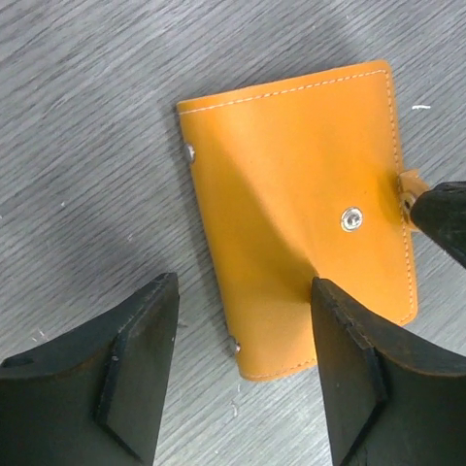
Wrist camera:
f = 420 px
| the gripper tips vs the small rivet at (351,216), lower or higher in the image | lower |
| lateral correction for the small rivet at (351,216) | right |
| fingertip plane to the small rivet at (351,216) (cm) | 2.1 |
